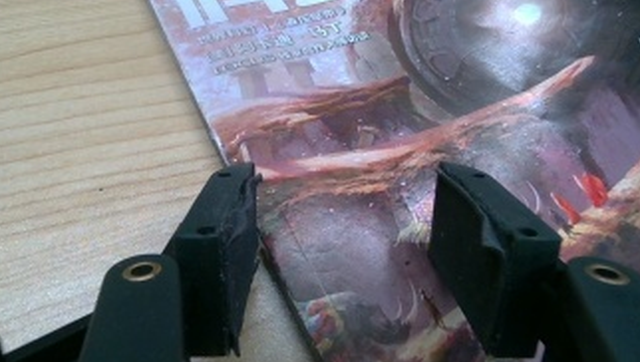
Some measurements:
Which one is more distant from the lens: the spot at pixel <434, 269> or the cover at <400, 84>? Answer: the cover at <400, 84>
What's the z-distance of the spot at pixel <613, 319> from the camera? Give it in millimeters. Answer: Roughly 57 millimeters.
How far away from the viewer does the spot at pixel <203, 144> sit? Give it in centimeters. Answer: Looks like 13 centimeters.
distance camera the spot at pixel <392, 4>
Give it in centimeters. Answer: Its depth is about 17 centimeters.
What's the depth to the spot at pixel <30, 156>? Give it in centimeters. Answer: Maybe 12 centimeters.
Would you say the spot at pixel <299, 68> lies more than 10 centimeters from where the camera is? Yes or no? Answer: yes
